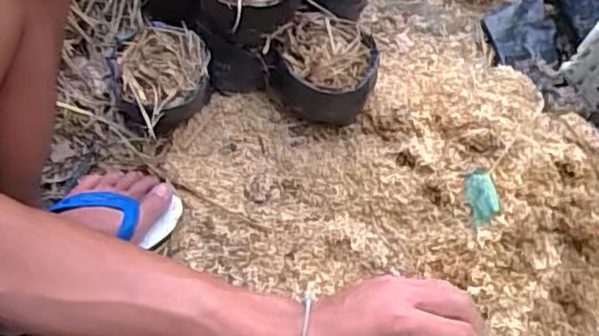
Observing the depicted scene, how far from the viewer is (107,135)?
793mm

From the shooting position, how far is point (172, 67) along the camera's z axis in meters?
0.744

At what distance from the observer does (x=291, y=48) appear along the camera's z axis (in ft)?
2.530

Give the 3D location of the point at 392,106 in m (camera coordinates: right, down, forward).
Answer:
(0.115, -0.077, 0.808)

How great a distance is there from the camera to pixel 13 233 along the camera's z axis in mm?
430

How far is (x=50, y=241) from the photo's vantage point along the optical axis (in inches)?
17.31

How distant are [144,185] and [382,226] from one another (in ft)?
0.944

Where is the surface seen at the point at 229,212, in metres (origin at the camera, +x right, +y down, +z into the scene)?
(-0.086, 0.055, 0.799)

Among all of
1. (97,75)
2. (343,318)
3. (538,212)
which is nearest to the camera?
(343,318)

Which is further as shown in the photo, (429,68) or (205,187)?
(429,68)

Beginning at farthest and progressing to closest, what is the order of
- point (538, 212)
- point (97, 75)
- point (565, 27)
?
point (565, 27) > point (97, 75) > point (538, 212)

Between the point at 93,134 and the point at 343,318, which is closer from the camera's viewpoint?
the point at 343,318

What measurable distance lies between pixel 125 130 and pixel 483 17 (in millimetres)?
525

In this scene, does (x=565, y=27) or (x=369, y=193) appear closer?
(x=369, y=193)

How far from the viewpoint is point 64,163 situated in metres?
0.785

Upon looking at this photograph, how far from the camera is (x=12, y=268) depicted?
428 millimetres

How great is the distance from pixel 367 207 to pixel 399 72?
20.8 cm

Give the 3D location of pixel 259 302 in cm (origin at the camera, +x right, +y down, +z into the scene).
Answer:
(-2.9, 9.8, 47.4)

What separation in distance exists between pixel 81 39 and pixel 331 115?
0.326 m

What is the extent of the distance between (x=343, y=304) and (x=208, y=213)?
353 mm

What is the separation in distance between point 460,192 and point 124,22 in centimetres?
47.5

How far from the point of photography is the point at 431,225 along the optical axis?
2.431ft

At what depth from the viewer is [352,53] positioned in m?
0.760
